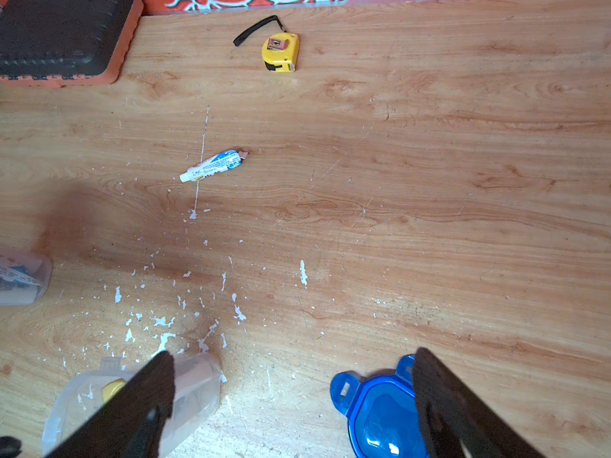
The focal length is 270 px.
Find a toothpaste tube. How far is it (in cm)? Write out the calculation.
Pixel: (223, 162)
Edge pixels: (179, 176), (247, 153)
Size in the image = sqrt((247 - 179)**2 + (176 - 153)**2) = 72 px
Actual size ~ 10.0 cm
Distance = focal length * actual size / size in the image = 270 * 10.0 / 72 = 37.5 cm
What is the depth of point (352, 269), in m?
0.323
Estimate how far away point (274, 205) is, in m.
0.366
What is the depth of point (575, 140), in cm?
32.2
